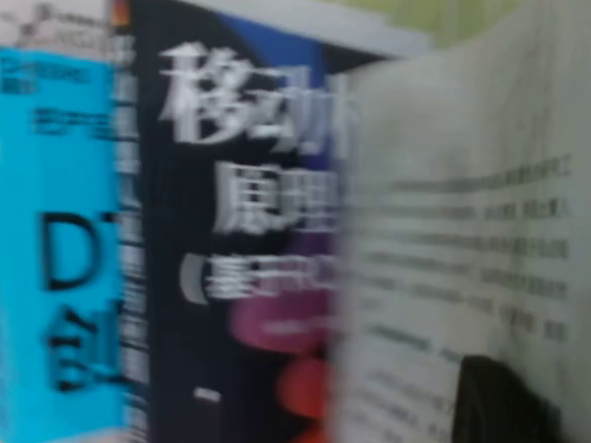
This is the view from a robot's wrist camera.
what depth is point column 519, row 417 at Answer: 0.090 m.
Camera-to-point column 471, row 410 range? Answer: 0.102 m.
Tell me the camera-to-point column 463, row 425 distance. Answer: 0.109 m.
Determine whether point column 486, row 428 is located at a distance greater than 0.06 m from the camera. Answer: Yes.
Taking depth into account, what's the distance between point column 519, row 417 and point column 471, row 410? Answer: 0.012 m.
